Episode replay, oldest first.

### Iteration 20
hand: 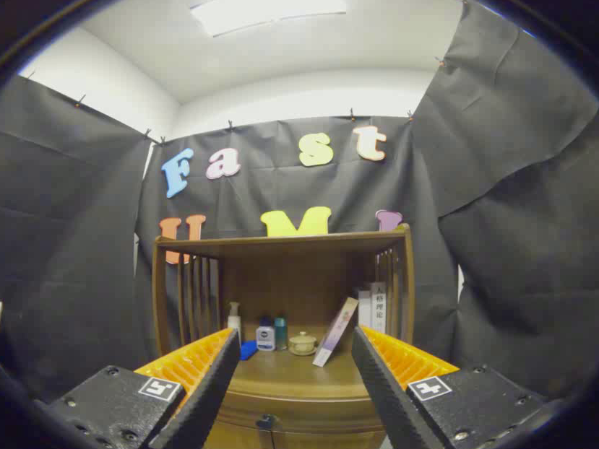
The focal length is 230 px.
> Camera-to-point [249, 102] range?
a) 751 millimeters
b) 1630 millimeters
b) 1630 millimeters
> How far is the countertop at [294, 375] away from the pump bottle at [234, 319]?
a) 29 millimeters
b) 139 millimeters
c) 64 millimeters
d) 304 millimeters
d) 304 millimeters
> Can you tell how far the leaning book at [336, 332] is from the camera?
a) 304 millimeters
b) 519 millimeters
b) 519 millimeters
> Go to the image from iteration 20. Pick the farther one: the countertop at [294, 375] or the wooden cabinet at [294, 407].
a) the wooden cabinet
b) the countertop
b) the countertop

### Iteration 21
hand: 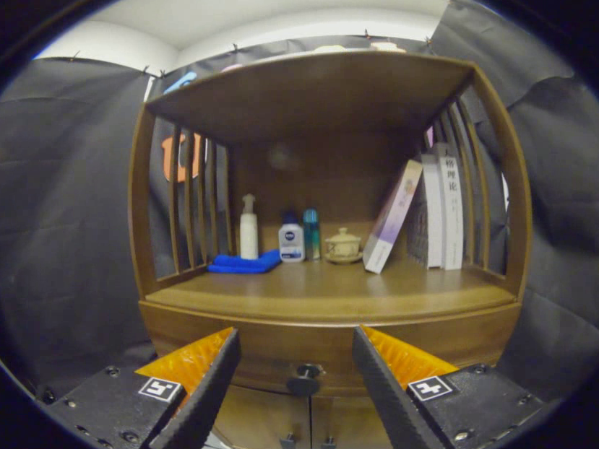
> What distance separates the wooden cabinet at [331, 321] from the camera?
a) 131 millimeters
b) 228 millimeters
b) 228 millimeters
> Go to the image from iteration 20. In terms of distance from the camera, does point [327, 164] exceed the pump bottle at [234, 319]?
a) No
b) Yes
b) Yes
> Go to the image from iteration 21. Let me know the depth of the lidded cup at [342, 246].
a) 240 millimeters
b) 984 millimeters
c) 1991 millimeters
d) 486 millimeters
d) 486 millimeters

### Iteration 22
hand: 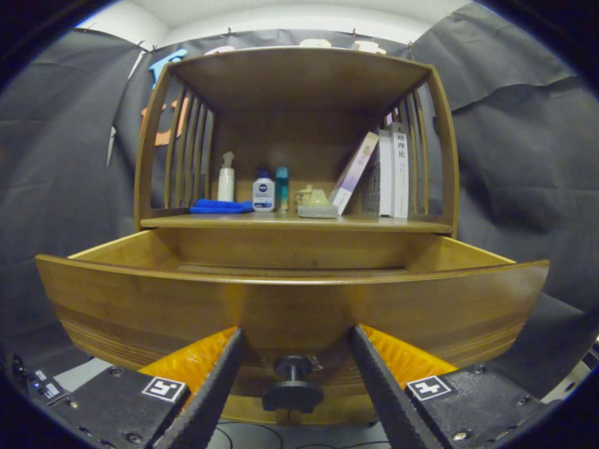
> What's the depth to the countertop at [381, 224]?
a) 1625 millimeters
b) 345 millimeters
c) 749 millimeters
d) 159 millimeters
b) 345 millimeters
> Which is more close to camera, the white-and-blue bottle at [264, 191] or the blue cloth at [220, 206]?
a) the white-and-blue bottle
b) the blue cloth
b) the blue cloth
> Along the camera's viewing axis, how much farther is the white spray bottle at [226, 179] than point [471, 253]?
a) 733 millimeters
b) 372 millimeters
b) 372 millimeters
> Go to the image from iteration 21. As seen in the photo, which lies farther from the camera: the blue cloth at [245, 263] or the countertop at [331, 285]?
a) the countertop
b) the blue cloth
b) the blue cloth
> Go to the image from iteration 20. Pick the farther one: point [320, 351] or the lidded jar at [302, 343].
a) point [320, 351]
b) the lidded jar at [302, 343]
b) the lidded jar at [302, 343]
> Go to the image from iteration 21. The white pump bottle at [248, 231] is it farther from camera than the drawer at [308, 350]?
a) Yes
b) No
a) Yes
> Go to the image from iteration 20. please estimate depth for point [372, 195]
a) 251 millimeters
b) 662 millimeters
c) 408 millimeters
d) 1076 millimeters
d) 1076 millimeters
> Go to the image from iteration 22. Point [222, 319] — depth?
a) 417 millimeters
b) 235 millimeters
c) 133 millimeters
c) 133 millimeters
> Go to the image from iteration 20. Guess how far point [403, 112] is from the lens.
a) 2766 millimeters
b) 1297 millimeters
b) 1297 millimeters
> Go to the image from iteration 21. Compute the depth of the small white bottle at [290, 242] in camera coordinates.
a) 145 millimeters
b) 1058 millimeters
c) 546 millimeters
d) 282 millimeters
c) 546 millimeters
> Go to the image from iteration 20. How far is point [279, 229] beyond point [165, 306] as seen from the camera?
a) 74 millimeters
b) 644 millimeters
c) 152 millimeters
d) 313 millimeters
b) 644 millimeters
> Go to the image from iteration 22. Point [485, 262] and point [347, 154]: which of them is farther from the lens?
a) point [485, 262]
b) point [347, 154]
b) point [347, 154]
